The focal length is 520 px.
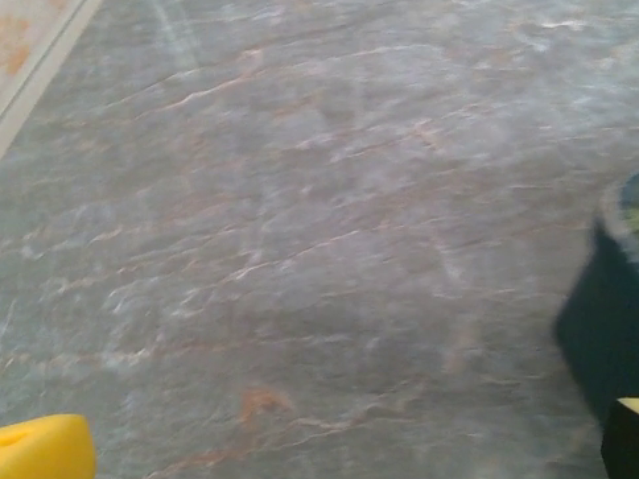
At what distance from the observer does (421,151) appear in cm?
23.8

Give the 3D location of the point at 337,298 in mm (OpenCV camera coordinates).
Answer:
(7, 23, 205)

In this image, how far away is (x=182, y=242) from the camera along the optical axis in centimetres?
23.3

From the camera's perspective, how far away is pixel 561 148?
226mm

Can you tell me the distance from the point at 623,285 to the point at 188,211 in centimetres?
18.1

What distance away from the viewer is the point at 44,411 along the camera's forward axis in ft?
0.655

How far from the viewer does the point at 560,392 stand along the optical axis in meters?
0.172

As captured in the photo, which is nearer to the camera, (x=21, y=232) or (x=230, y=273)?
(x=230, y=273)

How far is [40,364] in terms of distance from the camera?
211 millimetres

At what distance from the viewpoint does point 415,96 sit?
0.847 feet

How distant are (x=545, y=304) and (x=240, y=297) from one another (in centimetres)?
11.8

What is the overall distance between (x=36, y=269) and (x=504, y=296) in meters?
0.203

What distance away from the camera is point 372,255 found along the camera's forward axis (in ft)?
0.698

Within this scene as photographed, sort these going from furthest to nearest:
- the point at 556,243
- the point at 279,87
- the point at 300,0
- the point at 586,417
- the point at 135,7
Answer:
the point at 135,7
the point at 300,0
the point at 279,87
the point at 556,243
the point at 586,417

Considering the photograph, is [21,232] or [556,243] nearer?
[556,243]

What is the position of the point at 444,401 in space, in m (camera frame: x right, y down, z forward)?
(0.043, 0.056, 0.177)

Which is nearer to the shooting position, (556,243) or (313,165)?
(556,243)

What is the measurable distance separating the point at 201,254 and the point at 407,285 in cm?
9.0

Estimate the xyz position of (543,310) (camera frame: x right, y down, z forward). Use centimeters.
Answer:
(8.3, 2.6, 18.8)

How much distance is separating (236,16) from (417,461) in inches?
10.70

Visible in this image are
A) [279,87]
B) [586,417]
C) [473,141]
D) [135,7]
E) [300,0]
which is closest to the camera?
[586,417]

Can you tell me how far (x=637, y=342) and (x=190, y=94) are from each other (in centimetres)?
24.4

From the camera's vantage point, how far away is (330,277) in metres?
0.210
